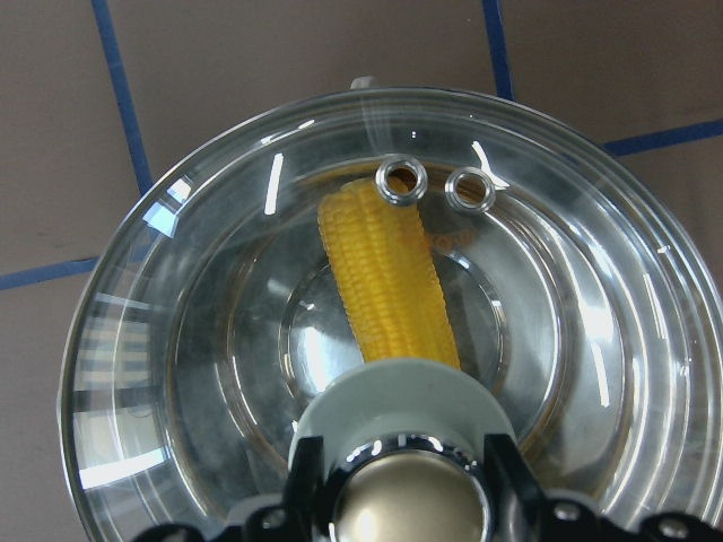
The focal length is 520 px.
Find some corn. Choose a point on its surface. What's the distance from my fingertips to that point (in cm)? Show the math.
Where the fingertips would meet: at (403, 463), depth ~ 16.0 cm
Corn: at (375, 242), depth ~ 24.9 cm
Forward = object depth - fingertip depth = 24.9 - 16.0 = 8.9 cm
Right of the fingertips ~ -0.7 cm
Down from the fingertips ~ -7.2 cm
Straight-line distance = sqrt(forward**2 + right**2 + down**2) = sqrt(8.9**2 + (-0.7)**2 + (-7.2)**2) = 11.5 cm
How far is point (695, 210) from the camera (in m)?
0.330
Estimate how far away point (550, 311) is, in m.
0.256
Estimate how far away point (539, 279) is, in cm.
25.2
